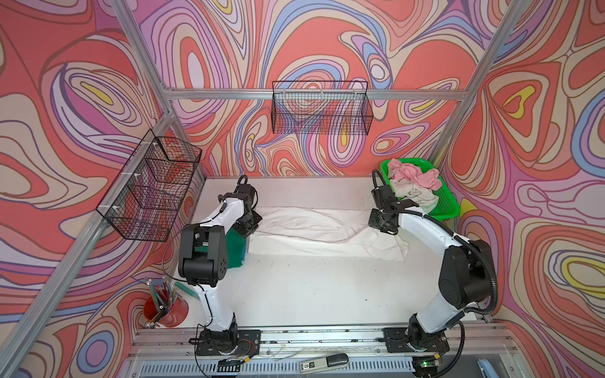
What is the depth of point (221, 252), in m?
0.531
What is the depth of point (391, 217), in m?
0.673
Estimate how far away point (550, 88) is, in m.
0.632
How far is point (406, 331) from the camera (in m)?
0.764
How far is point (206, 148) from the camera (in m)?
1.141
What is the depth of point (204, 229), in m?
0.546
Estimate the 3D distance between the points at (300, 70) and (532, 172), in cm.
83.0
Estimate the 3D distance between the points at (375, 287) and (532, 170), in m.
0.609
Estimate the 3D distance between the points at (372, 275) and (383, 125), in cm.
65.9
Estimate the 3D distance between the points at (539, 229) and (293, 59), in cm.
95.5
